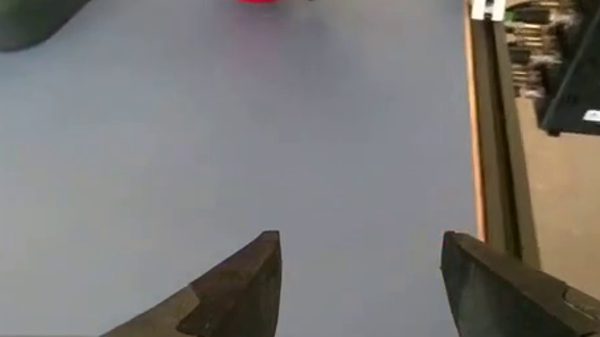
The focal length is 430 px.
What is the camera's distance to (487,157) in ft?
0.623

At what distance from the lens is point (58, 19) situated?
10.92 inches

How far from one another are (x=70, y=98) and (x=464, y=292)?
22.7cm

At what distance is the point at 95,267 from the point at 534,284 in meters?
0.157

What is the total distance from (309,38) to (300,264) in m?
0.151

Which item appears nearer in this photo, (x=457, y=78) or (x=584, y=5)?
(x=457, y=78)

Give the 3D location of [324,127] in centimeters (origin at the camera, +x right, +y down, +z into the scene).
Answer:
(1.2, -2.0, 21.2)

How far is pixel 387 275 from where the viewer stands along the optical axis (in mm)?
159

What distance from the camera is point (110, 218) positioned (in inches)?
7.32

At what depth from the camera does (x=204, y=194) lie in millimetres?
191

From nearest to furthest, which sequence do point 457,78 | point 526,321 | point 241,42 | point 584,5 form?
point 526,321
point 457,78
point 241,42
point 584,5

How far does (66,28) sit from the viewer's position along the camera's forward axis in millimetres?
283

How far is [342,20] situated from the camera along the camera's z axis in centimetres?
27.2

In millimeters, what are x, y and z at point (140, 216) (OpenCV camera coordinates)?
(-68, 20, 186)

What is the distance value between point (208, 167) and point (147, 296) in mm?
64

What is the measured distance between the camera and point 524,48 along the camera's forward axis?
37.7cm

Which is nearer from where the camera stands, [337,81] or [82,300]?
[82,300]

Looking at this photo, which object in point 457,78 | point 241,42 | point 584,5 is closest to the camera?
point 457,78

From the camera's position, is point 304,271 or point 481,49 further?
point 481,49

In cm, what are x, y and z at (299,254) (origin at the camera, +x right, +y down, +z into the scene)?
(0.0, 3.4, 16.8)

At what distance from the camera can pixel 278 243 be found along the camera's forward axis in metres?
0.099

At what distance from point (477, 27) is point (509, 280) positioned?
219 mm

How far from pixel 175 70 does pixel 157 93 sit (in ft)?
0.066
